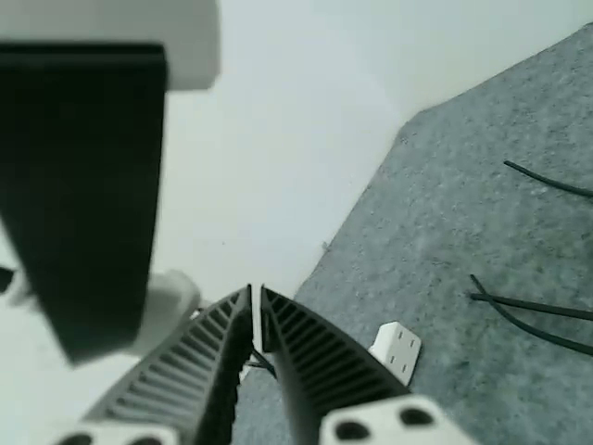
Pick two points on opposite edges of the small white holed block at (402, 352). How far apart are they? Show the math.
Real size: about 3.9 cm
Edges: (378, 330), (415, 365)
Apparent size = sqrt((415 - 378)^2 + (365 - 330)^2) = 51 px
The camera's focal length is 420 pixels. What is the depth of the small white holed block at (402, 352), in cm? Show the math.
Depth = focal length * real size / apparent size = 420 * 3.9 / 51 = 32.1 cm
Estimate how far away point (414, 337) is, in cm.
33.2
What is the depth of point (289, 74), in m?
0.66
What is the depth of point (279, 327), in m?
0.11
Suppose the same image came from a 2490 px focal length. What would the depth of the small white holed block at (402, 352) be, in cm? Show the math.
Depth = focal length * real size / apparent size = 2490 * 3.9 / 51 = 190.4 cm
